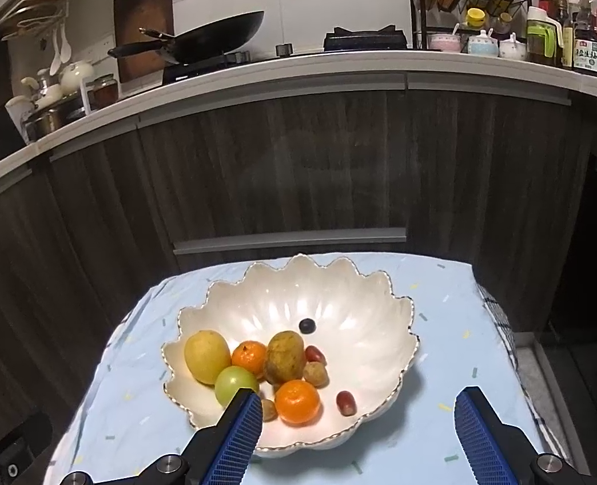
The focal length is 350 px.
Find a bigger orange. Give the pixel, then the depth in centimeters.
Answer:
[297, 402], 31.3 centimeters

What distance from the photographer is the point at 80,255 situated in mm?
950

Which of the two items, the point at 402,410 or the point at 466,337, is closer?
the point at 402,410

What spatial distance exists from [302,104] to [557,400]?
925mm

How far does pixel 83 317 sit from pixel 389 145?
1.00 metres

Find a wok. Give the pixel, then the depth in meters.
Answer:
(216, 35), 0.801 meters

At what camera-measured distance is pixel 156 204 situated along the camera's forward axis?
2.705 ft

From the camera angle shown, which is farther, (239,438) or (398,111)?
(398,111)

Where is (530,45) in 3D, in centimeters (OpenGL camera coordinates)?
(55.3, 54.6, -66.0)

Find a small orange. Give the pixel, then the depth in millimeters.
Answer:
(249,355), 374 millimeters

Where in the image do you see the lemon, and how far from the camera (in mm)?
(206, 356), 361 mm

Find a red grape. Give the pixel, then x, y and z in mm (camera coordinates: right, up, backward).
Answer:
[346,402], at (44, -157, -320)

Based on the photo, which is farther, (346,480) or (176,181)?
(176,181)

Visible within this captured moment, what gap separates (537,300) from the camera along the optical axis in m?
0.77

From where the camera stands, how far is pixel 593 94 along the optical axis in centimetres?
44.7

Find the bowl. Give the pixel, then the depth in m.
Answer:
(353,301), 0.439 m

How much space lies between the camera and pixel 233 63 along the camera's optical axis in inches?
33.03

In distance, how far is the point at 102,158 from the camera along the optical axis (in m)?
0.78

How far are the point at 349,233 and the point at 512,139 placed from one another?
1.348 ft

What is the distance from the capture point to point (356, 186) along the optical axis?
2.394ft

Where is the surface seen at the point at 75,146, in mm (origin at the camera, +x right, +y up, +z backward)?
(-590, 273, -767)

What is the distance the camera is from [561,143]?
0.58 metres

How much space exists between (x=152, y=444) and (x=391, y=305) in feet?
1.05
